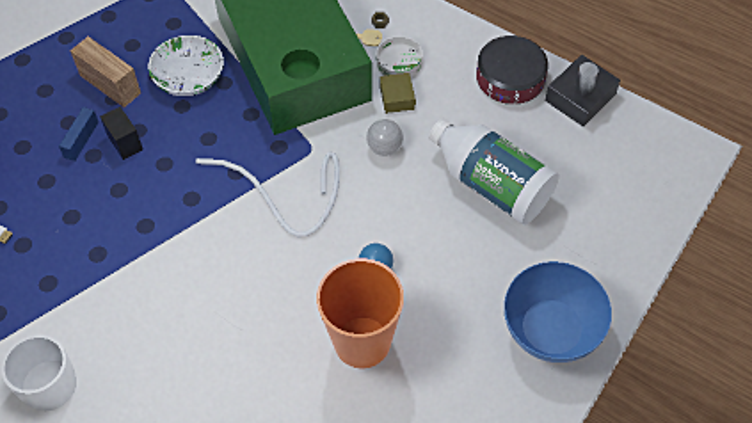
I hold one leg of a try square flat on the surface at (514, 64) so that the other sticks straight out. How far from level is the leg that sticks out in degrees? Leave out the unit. 90
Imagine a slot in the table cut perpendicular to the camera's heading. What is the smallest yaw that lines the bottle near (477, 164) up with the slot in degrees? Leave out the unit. 41
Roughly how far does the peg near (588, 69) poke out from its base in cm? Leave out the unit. 4
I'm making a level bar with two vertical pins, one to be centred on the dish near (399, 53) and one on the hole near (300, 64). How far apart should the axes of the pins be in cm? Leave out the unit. 13
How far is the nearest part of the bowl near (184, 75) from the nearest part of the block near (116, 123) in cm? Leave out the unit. 6
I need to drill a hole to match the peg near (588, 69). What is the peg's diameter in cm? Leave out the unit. 2
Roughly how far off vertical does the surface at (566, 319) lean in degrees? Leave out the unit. 89
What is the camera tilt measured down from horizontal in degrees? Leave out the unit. 59
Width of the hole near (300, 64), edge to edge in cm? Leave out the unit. 4
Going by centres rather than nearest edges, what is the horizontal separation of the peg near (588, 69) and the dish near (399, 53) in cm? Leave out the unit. 23
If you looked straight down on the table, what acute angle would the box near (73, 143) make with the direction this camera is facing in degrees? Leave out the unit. 20
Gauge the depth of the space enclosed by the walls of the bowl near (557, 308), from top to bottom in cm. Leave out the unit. 4
